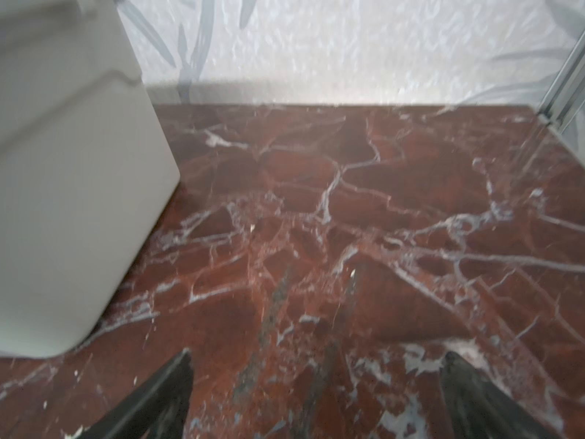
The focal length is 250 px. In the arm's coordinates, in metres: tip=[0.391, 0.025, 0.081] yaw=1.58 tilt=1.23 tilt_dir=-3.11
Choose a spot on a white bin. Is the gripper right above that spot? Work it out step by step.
White bin: pixel (74, 171)
Going straight down, the gripper lands at: (317, 401)
Gap right in the picture: about -0.151 m
Gap up in the picture: about 0.104 m
Picture right, in the arm's axes = (cos(yaw), sin(yaw)) = (cos(1.58), sin(1.58)) = (-0.009, 1.000)
Picture up, in the arm's axes = (-sin(yaw), cos(yaw)) = (-1.000, -0.009)
Move = gap right * picture right + gap up * picture up = -0.151 * (-0.009, 1.000) + 0.104 * (-1.000, -0.009) = (-0.103, -0.152) m
New position = tip + move = (0.391, 0.025) + (-0.103, -0.152) = (0.288, -0.127) m
Distance to move = sqrt((-0.103)^2 + (-0.152)^2) = 0.184 m
Lined up (within 0.02 m)? 0.184 >= 0.02, so no
